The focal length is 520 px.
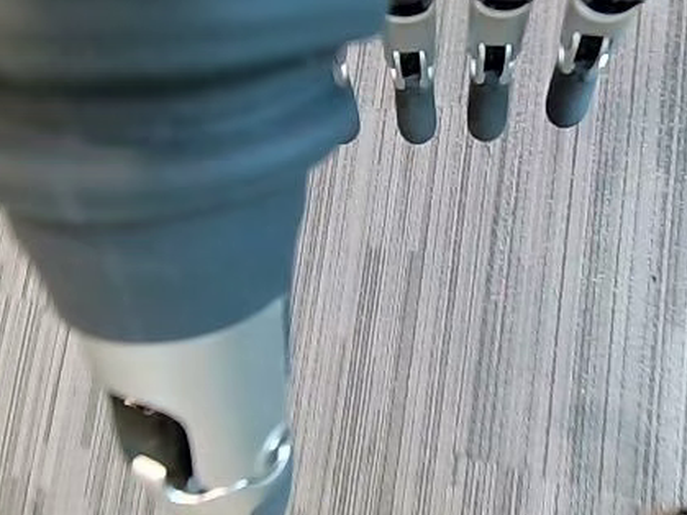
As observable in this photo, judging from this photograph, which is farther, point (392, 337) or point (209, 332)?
point (392, 337)

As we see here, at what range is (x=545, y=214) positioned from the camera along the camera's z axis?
0.580 m

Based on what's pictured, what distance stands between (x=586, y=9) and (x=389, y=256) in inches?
21.97

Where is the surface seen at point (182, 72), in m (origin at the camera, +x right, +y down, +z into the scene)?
(-0.013, -0.015, 0.043)

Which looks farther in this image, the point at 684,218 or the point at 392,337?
the point at 392,337

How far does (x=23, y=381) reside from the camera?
1.157m

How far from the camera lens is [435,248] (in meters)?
0.642

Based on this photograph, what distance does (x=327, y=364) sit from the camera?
0.722m

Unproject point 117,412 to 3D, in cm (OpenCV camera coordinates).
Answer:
(-2.6, 1.8, 6.3)

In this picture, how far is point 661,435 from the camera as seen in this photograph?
51.8 cm

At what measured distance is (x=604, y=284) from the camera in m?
0.549

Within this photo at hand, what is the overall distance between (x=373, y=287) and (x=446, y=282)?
105 millimetres

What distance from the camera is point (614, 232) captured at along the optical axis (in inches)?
21.57

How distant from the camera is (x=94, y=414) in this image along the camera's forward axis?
998 mm

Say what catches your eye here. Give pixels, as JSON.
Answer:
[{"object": "carpet", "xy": [625, 343]}]

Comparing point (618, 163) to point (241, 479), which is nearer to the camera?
point (241, 479)

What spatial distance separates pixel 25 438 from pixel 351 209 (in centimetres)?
88.0

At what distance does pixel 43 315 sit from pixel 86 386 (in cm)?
22.3
